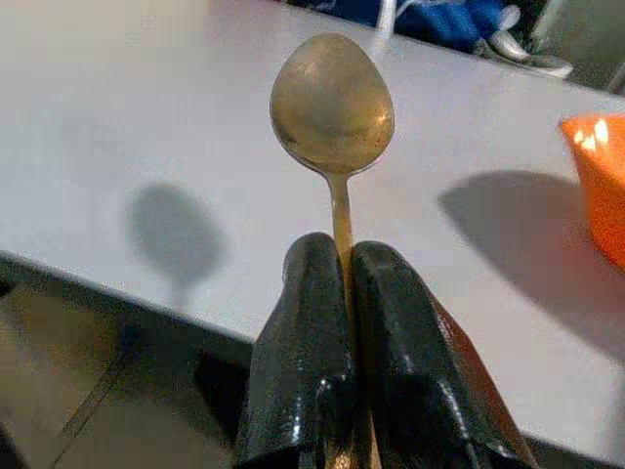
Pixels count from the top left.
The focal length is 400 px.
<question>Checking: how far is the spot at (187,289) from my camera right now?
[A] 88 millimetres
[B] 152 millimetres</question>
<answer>B</answer>
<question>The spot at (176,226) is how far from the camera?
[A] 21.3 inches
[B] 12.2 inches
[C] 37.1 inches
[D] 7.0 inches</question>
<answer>D</answer>
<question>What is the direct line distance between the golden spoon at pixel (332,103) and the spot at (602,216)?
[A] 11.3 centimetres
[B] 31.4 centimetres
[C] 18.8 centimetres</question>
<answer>C</answer>
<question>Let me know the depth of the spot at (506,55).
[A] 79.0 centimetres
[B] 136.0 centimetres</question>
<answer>A</answer>
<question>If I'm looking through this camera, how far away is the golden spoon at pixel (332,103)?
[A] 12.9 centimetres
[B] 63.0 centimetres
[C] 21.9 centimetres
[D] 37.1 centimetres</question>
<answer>A</answer>
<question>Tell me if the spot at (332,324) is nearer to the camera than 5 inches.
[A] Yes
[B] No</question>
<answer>A</answer>
